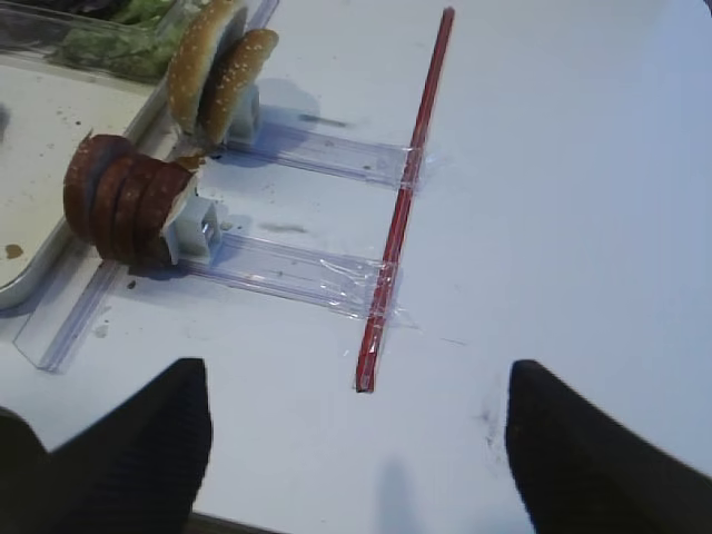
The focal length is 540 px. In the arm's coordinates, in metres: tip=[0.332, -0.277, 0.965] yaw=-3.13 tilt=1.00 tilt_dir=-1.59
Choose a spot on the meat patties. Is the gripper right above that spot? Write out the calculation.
Meat patties: at (124, 200)
Going straight down, the gripper lands at: (340, 528)
Gap right in the image ≈ -0.119 m
Gap up in the image ≈ 0.148 m
Image right, in the arm's axes = (cos(yaw), sin(yaw)) = (cos(-3.13), sin(-3.13)) = (-1.000, -0.012)
Image up, in the arm's axes = (-sin(yaw), cos(yaw)) = (0.012, -1.000)
Move = gap right × image right + gap up × image up = -0.119 × (-1.000, -0.012) + 0.148 × (0.012, -1.000) = (0.121, -0.147) m
Goal = tip + move = (0.332, -0.277) + (0.121, -0.147) = (0.453, -0.424) m
Distance to move = √(0.121² + (-0.147)²) = 0.190 m
Lined up (within 0.02 m)? 0.190 ≥ 0.02, so no
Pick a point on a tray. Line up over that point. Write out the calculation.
Tray: at (28, 279)
Going straight down, the gripper lands at: (340, 528)
Gap right in the image ≈ -0.177 m
Gap up in the image ≈ 0.123 m
Image right, in the arm's axes = (cos(yaw), sin(yaw)) = (cos(-3.13), sin(-3.13)) = (-1.000, -0.012)
Image up, in the arm's axes = (-sin(yaw), cos(yaw)) = (0.012, -1.000)
Move = gap right × image right + gap up × image up = -0.177 × (-1.000, -0.012) + 0.123 × (0.012, -1.000) = (0.178, -0.121) m
Goal = tip + move = (0.332, -0.277) + (0.178, -0.121) = (0.510, -0.398) m
Distance to move = √(0.178² + (-0.121)²) = 0.215 m
Lined up before moving (within 0.02 m)? 0.215 ≥ 0.02, so no
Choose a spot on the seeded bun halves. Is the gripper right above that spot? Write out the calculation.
Seeded bun halves: at (217, 69)
Going straight down, the gripper lands at: (340, 528)
Gap right in the image ≈ -0.080 m
Gap up in the image ≈ 0.240 m
Image right, in the arm's axes = (cos(yaw), sin(yaw)) = (cos(-3.13), sin(-3.13)) = (-1.000, -0.012)
Image up, in the arm's axes = (-sin(yaw), cos(yaw)) = (0.012, -1.000)
Move = gap right × image right + gap up × image up = -0.080 × (-1.000, -0.012) + 0.240 × (0.012, -1.000) = (0.083, -0.239) m
Goal = tip + move = (0.332, -0.277) + (0.083, -0.239) = (0.415, -0.516) m
Distance to move = √(0.083² + (-0.239)²) = 0.253 m
Lined up (within 0.02 m)? 0.253 ≥ 0.02, so no
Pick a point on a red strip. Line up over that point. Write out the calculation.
Red strip: at (403, 195)
Going straight down, the gripper lands at: (340, 528)
Gap right in the image ≈ 0.041 m
Gap up in the image ≈ 0.213 m
Image right, in the arm's axes = (cos(yaw), sin(yaw)) = (cos(-3.13), sin(-3.13)) = (-1.000, -0.012)
Image up, in the arm's axes = (-sin(yaw), cos(yaw)) = (0.012, -1.000)
Move = gap right × image right + gap up × image up = 0.041 × (-1.000, -0.012) + 0.213 × (0.012, -1.000) = (-0.038, -0.213) m
Goal = tip + move = (0.332, -0.277) + (-0.038, -0.213) = (0.294, -0.490) m
Distance to move = √((-0.038)² + (-0.213)²) = 0.216 m
Lined up before moving (within 0.02 m)? 0.216 ≥ 0.02, so no
